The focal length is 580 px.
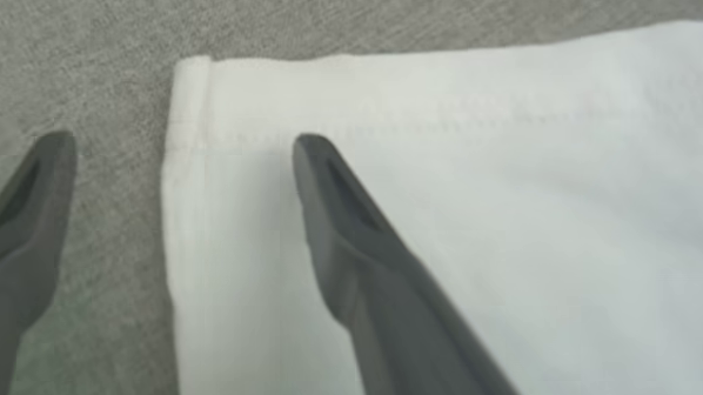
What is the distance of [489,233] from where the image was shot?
115 millimetres

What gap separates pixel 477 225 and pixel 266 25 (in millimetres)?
56

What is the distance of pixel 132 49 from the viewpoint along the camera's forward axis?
10.9 centimetres

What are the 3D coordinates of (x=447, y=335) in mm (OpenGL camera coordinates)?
(10, -15, -73)

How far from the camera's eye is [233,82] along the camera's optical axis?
0.110m

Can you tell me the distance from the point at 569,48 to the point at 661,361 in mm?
59

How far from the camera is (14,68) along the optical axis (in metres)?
0.103

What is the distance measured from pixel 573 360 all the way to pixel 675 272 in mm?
25

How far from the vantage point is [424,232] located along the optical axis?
0.113m

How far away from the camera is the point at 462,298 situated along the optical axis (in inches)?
4.36

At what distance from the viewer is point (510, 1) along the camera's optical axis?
0.127 m

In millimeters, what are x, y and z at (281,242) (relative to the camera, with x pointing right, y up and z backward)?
(-13, -8, -107)

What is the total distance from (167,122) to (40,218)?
0.118ft

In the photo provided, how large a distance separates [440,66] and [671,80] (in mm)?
48

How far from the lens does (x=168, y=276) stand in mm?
101

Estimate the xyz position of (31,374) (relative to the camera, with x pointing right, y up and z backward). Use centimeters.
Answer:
(-5.4, -3.1, -9.4)

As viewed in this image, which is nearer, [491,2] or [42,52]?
[42,52]

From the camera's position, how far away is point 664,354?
0.378 feet
